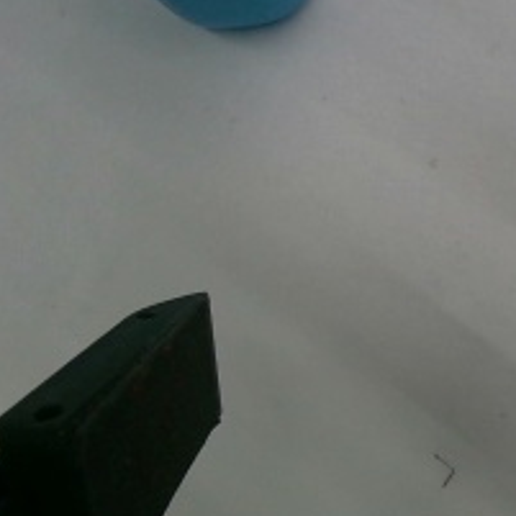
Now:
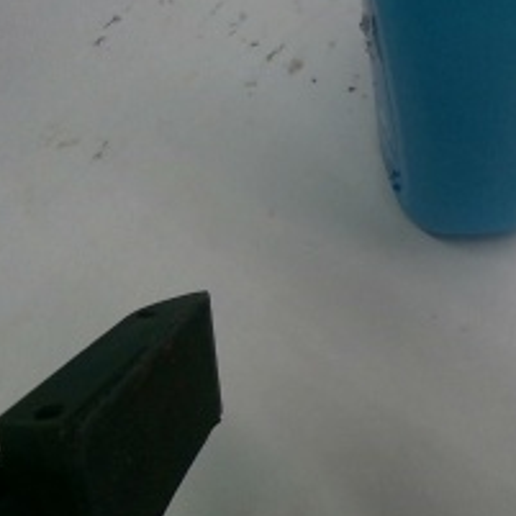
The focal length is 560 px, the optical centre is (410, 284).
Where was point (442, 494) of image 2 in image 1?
[215, 258]
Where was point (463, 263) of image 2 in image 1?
[236, 54]
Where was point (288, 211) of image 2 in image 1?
[77, 7]
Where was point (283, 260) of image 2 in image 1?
[77, 59]
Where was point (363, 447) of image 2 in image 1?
[153, 225]
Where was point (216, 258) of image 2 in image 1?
[18, 59]
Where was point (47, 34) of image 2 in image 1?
out of view
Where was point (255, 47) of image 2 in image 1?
out of view
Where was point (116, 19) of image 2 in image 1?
out of view
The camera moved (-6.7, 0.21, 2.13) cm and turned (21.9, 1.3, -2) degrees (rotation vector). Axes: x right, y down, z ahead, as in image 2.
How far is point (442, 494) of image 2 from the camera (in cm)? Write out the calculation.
Match in image 1: (215, 258)
Lens distortion: small
Without the rotation = (215, 258) rotated by (-21.9, -1.3, 2) degrees = (186, 472)
Shift in x = 186 - 442 = -256 px
Pixels from centre = 186 - 410 = -224 px
Depth = (focal length * move right - pixels from centre * move ahead) / shift = (560 * (-6.7) - (-224) * 2.13) / (-256) = (-3752 - (-477.12)) / (-256) = -3274.88 / (-256) = 12.8 cm
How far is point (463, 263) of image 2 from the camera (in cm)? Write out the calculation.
Match in image 1: (236, 54)
Lens distortion: small
Without the rotation = (236, 54) rotated by (-21.9, -1.3, 2) degrees = (240, 273)
Shift in x = 240 - 463 = -223 px
Pixels from centre = 240 - 410 = -170 px
Depth = (focal length * move right - pixels from centre * move ahead) / shift = (560 * (-6.7) - (-170) * 2.13) / (-223) = (-3752 - (-362.1)) / (-223) = -3389.9 / (-223) = 15.2 cm
